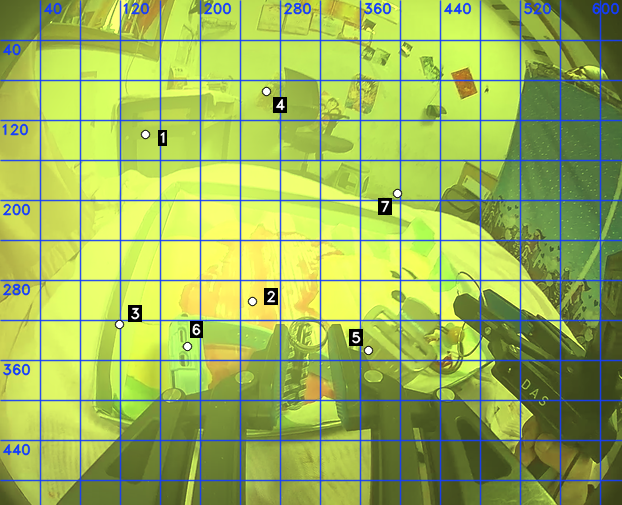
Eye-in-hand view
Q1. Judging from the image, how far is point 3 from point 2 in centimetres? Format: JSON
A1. {"estimate_cm": 10.4}

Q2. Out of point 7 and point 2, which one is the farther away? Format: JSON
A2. {"estimate": "point 7"}

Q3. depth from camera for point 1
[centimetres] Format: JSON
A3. {"estimate_cm": 68.6}

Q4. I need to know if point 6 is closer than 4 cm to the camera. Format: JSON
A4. {"estimate": false}

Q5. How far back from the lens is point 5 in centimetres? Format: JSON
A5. {"estimate_cm": 16.1}

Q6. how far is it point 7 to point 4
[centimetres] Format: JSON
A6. {"estimate_cm": 164.7}

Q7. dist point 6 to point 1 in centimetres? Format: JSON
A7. {"estimate_cm": 97.5}

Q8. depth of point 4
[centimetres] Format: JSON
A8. {"estimate_cm": 161.9}

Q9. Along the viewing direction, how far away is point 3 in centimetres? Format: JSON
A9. {"estimate_cm": 10.7}

